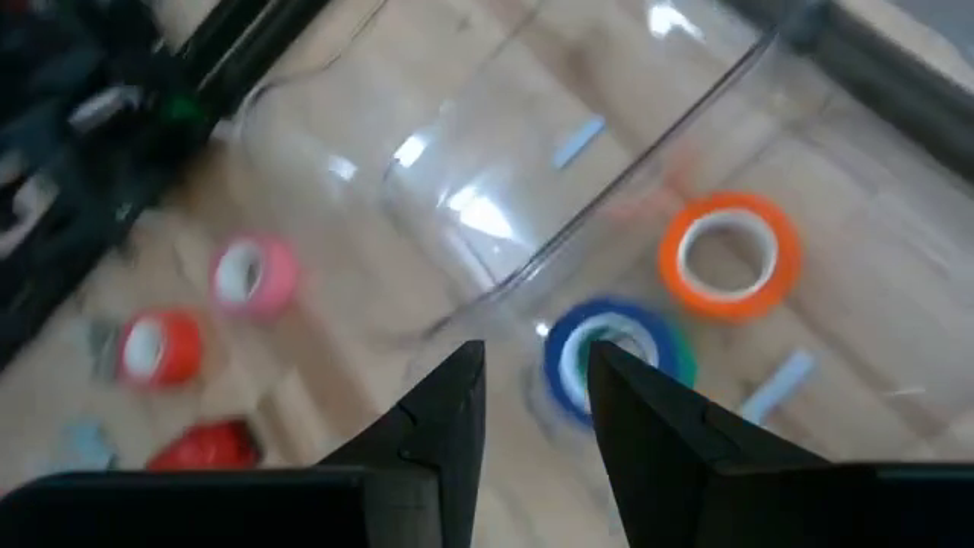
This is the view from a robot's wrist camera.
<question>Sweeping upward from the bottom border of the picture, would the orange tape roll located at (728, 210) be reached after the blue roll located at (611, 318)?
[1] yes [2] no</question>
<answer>[1] yes</answer>
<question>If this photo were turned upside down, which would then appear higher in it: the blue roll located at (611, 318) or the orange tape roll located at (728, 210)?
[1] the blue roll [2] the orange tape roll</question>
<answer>[1] the blue roll</answer>
